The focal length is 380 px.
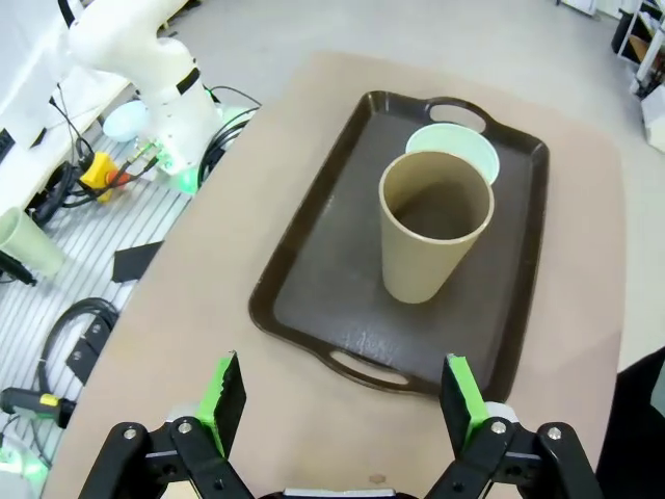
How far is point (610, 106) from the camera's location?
1.763 metres

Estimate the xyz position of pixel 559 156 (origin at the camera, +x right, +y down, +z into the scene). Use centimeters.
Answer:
(34.0, -15.5, 49.4)

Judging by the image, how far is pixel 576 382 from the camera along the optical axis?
350 millimetres

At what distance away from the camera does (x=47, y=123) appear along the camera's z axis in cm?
73.2

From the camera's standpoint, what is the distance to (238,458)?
1.118 ft

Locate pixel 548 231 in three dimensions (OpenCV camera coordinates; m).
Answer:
(0.274, -0.035, 0.437)

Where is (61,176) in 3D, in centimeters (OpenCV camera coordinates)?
(-64.0, -19.0, 69.9)

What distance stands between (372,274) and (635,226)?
1693mm

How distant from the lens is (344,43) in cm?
207.0

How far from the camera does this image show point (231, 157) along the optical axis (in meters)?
0.522

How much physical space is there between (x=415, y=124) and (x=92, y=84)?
85.0 cm

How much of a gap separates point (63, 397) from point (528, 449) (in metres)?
0.704

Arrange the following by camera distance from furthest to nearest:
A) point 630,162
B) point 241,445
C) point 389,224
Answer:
point 630,162 > point 241,445 > point 389,224

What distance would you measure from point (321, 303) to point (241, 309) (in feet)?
0.302

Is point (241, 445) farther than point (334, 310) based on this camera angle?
No

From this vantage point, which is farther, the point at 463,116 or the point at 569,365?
the point at 463,116

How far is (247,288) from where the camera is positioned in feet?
1.400

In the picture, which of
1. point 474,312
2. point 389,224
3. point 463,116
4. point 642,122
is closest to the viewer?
point 389,224

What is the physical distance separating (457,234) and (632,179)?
188.0 cm

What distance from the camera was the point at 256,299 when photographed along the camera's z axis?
0.393 meters

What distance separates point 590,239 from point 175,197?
704 millimetres

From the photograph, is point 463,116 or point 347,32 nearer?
point 463,116

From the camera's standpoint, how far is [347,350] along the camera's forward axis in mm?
385
